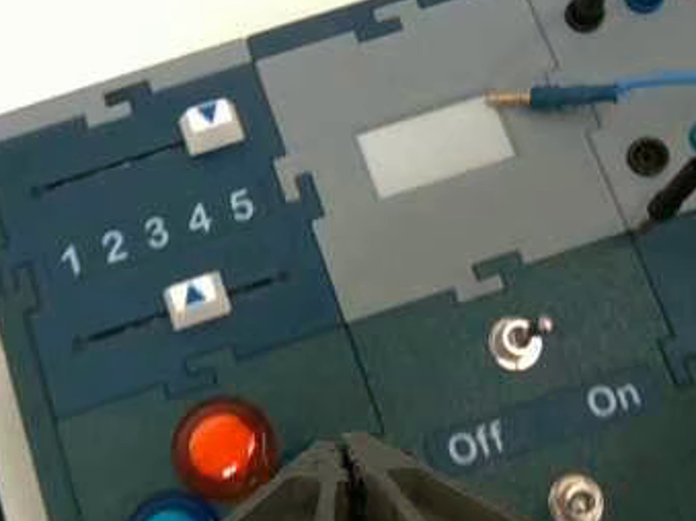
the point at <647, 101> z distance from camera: 12.4 in
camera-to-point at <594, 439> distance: 11.1 in
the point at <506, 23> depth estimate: 12.6 in
